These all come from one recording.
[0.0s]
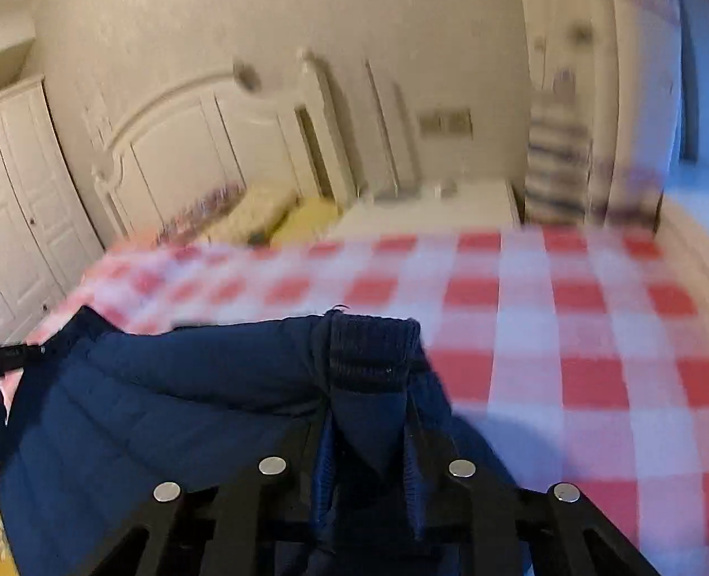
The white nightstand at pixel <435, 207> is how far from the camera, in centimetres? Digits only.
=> 94.4
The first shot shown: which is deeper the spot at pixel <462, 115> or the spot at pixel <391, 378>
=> spot at pixel <462, 115>
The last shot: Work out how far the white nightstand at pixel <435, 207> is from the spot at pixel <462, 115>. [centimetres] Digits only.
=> 35.1
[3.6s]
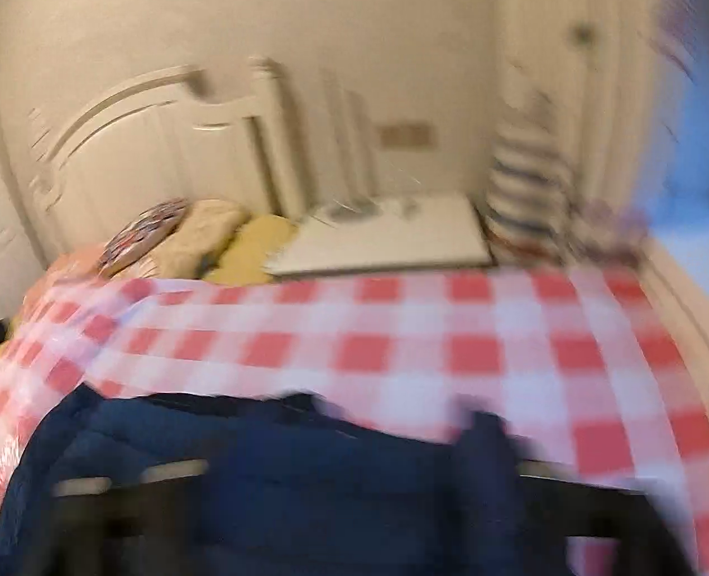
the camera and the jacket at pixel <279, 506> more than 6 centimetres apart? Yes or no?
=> yes
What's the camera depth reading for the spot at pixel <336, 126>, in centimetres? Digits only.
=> 102.0
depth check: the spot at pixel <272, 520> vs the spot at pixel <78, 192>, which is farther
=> spot at pixel <78, 192>
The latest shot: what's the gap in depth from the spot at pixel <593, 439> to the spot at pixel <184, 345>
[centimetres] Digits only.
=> 20.4
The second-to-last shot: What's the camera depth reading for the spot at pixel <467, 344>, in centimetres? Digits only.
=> 29.2
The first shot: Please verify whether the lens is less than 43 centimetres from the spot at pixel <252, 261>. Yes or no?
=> no
